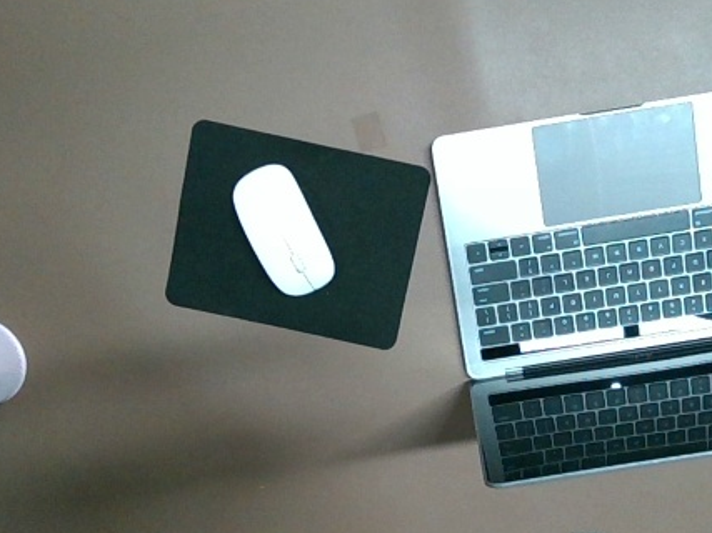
Question: After a horizontal flip of the picture, which one should I tell a viewer is the rightmost, the white mouse at (282, 227) or the laptop at (636, 235)?
Answer: the white mouse

Question: If the image is turned a quarter turn counterclockwise, does the white mouse at (282, 227) end up higher or lower than the laptop at (636, 235)?
Answer: lower

